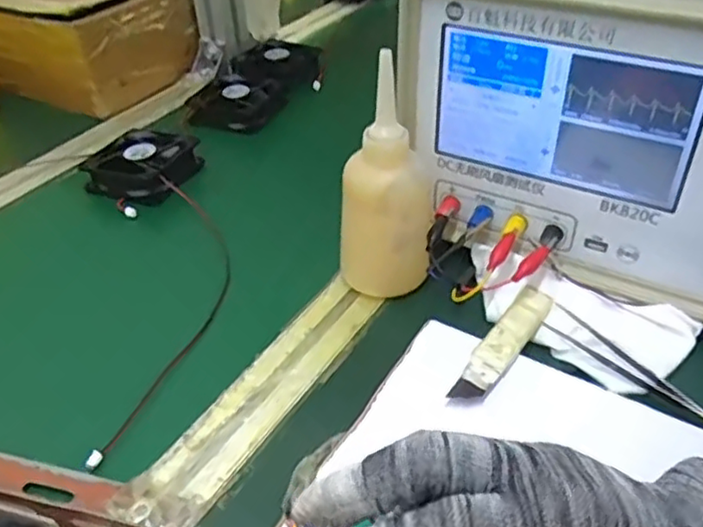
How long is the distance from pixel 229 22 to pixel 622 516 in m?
0.673

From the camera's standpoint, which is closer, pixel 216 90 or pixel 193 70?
pixel 216 90

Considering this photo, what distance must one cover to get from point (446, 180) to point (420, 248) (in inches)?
2.38

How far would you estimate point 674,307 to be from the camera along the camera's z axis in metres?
0.421

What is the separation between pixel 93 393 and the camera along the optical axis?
1.854ft

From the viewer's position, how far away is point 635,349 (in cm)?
41.2

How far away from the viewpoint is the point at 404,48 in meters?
0.430

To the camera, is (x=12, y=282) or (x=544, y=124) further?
(x=12, y=282)

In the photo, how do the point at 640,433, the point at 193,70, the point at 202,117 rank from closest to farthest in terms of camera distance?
the point at 640,433 < the point at 202,117 < the point at 193,70

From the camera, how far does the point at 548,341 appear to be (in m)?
0.423

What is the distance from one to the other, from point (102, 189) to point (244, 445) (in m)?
0.312

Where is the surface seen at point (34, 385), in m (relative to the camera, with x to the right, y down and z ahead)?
(-0.261, 0.101, 0.551)

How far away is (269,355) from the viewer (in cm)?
43.2

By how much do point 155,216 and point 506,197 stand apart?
299mm

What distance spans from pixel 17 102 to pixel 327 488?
2.113ft

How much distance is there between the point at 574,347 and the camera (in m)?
0.416

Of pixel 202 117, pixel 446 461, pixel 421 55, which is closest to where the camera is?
pixel 446 461

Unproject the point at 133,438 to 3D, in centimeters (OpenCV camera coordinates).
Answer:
(-18.3, 14.7, 56.0)

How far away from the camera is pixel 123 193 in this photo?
586 millimetres

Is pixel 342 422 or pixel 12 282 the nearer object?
pixel 342 422

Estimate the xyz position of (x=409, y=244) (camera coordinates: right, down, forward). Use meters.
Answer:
(0.039, -0.013, 0.443)

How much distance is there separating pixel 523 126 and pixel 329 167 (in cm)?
37.1

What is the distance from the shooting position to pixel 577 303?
0.432m
